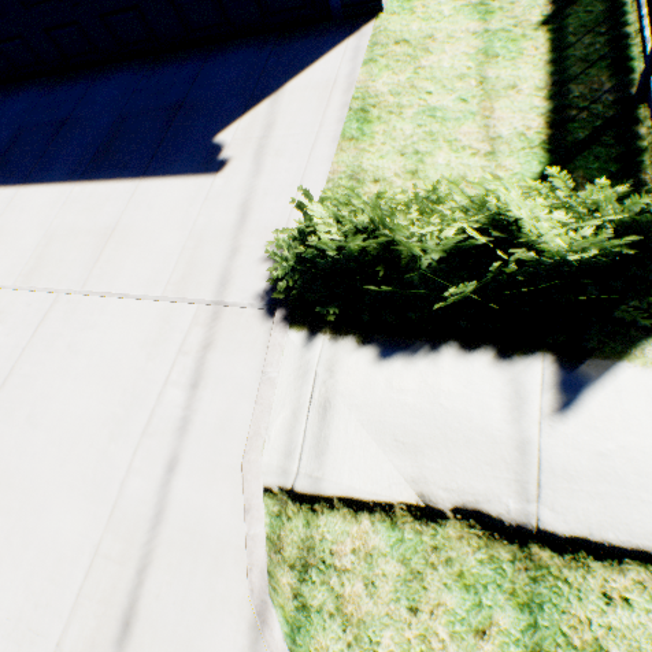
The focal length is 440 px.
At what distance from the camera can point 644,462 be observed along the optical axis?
9.42 feet

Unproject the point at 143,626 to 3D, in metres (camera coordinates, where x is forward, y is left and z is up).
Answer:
(3.21, 1.35, -2.20)

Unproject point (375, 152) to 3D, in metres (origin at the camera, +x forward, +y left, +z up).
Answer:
(4.95, -0.55, 1.97)

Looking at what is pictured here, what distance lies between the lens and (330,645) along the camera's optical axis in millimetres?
2834

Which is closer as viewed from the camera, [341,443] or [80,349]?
[341,443]

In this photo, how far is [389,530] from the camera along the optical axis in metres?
3.05

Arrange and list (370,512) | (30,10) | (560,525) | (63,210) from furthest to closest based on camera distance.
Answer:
(30,10)
(63,210)
(370,512)
(560,525)

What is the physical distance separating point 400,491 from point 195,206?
161 inches

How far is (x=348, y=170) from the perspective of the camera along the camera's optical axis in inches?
194

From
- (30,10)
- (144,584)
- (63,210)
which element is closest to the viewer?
(144,584)

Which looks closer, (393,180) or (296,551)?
(296,551)

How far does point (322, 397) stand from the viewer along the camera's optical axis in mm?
3639

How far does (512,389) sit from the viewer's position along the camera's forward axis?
10.7 ft

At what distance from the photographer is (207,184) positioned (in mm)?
5512

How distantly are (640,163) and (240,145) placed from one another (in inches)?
172

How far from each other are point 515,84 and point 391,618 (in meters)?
5.21

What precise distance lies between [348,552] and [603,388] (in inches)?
81.8

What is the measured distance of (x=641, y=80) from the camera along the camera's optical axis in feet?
13.4

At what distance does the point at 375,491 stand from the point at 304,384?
1029 mm

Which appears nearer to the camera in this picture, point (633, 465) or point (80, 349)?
point (633, 465)

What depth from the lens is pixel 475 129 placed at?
15.4ft

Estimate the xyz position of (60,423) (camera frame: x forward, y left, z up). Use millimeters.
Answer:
(4266, 2655, -974)

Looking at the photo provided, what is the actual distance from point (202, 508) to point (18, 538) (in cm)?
183
